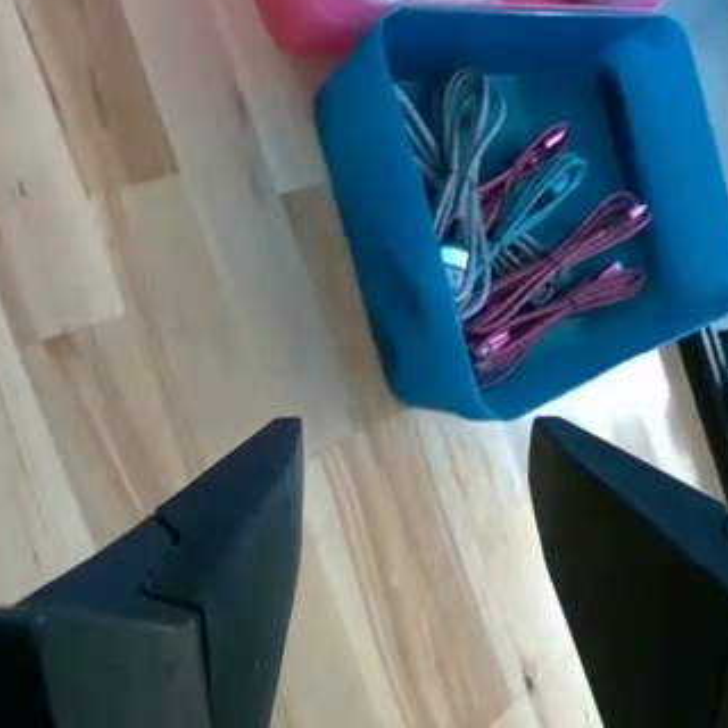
Along the line the hand is pointing, how far ahead of the fingertips does the blue bin seen at [526, 180] lie? [cm] Roughly is fine.
The approach depth from the fingertips to the blue bin seen at [526, 180] is about 33 centimetres.
Should you shift left or right to be lined up with the blue bin seen at [526, 180]?
With the gripper as reference, the blue bin seen at [526, 180] sits to the right.
